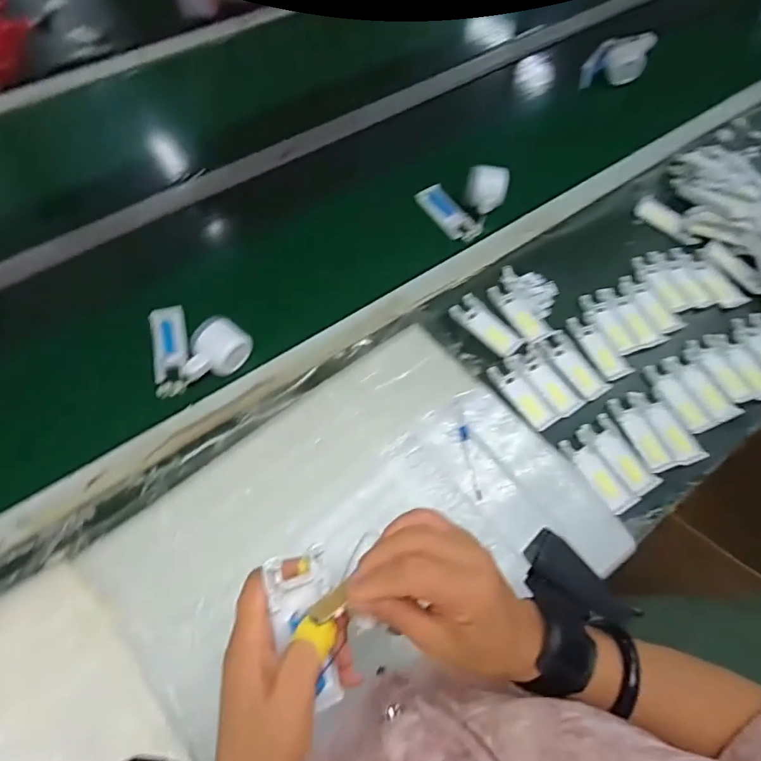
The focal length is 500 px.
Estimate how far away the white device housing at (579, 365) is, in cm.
68.6
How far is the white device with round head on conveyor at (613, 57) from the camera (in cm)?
92.5
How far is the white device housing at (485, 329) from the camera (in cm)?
70.8
